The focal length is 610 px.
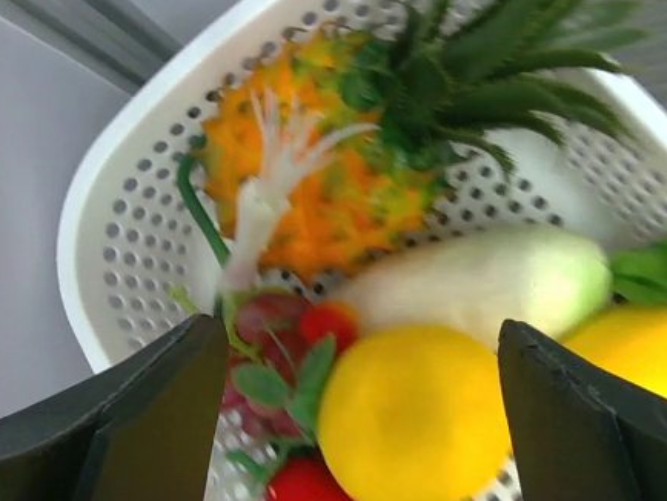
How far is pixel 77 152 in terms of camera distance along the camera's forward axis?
0.31m

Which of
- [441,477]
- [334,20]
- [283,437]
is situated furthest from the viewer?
[334,20]

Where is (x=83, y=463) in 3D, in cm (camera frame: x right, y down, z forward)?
(-3.1, 2.7, 7.7)

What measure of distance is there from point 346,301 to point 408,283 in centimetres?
2.9

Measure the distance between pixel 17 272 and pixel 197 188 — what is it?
0.283ft

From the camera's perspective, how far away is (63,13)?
0.29 m

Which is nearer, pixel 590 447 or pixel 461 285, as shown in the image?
pixel 590 447

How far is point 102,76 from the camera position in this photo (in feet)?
1.06

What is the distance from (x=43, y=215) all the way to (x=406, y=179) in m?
0.17

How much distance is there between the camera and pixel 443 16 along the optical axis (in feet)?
0.76

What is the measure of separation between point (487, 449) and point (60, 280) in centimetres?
19.7

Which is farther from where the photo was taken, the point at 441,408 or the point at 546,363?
the point at 441,408

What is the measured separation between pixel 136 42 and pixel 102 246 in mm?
111

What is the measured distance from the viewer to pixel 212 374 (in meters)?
0.14

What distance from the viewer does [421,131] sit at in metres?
0.23

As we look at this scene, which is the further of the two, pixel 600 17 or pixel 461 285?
pixel 461 285

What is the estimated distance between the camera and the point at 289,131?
0.762 feet

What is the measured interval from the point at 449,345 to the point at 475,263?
48mm

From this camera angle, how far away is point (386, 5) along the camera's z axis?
0.28 metres

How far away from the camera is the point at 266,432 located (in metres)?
0.27

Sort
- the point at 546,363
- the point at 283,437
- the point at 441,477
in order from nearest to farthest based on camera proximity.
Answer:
the point at 546,363 < the point at 441,477 < the point at 283,437

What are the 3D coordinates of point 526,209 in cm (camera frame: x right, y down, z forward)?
(9.6, -2.0, 29.6)

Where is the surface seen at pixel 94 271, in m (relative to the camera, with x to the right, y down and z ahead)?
(-0.110, 0.010, 0.285)
